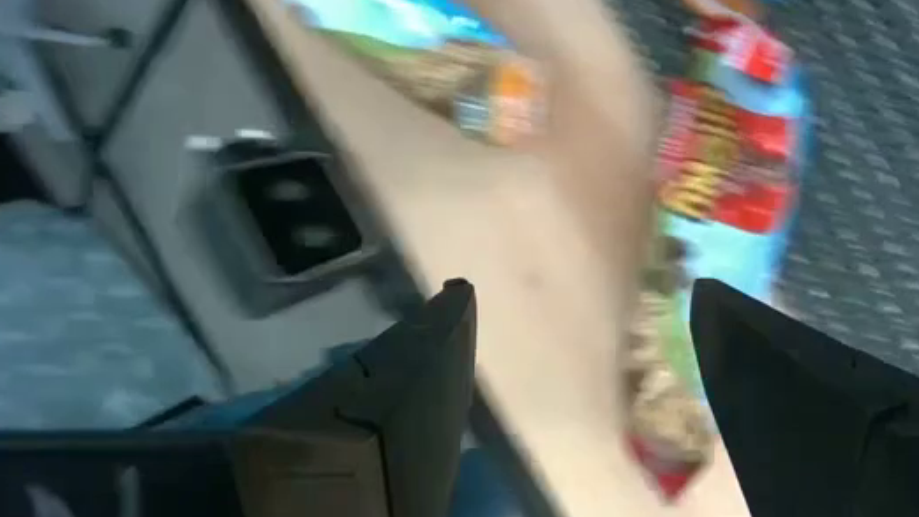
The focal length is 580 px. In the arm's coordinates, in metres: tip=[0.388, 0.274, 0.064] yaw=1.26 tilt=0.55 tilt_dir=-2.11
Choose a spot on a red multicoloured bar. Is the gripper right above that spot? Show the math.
Red multicoloured bar: pixel (722, 163)
Going straight down, the gripper lands at: (674, 252)
Error right in the picture: about 0.008 m
Error up in the picture: about 0.023 m
Picture right, in the arm's axes = (cos(yaw), sin(yaw)) = (cos(1.26), sin(1.26)) = (0.306, 0.952)
Picture up, in the arm's axes = (-sin(yaw), cos(yaw)) = (-0.952, 0.306)
Move = error right * picture right + error up * picture up = 0.008 * (0.306, 0.952) + 0.023 * (-0.952, 0.306) = (-0.019, 0.015) m
New position = tip + move = (0.388, 0.274) + (-0.019, 0.015) = (0.369, 0.289) m
Distance to move = sqrt((-0.019)^2 + 0.015^2) = 0.024 m
Lined up (within 0.02 m)? 0.024 >= 0.02, so no
